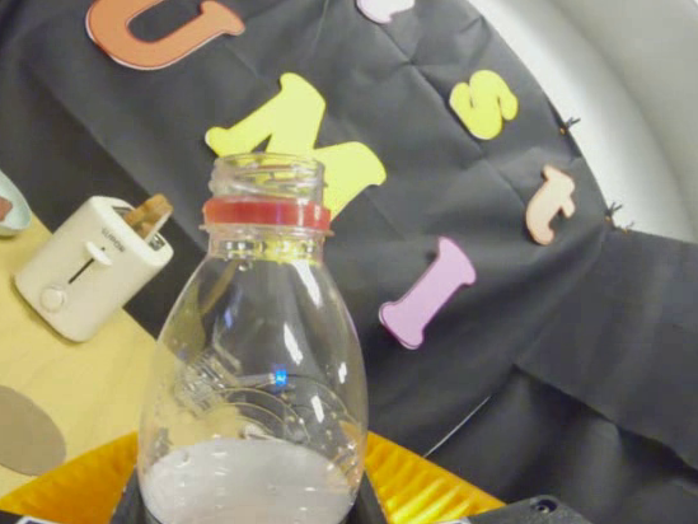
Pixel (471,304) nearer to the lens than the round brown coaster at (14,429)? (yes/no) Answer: No
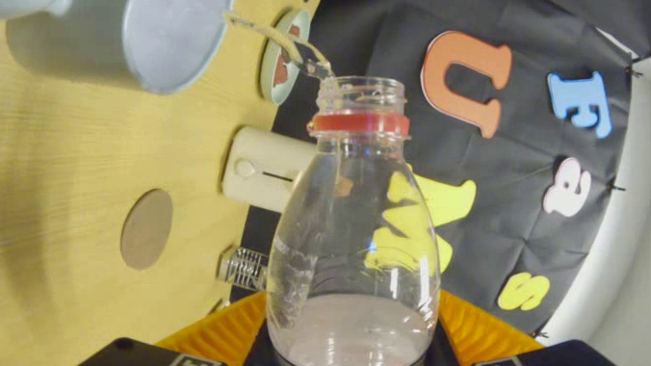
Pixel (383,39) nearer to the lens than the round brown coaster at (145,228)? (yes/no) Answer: No
